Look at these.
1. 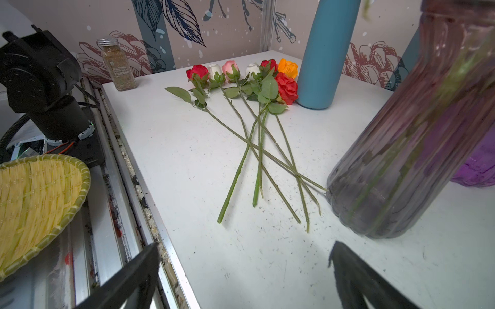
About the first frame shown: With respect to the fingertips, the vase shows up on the right side of the frame.
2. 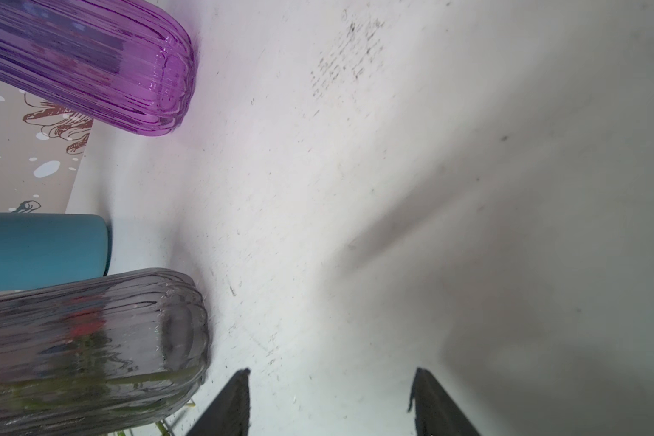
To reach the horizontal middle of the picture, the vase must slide right.
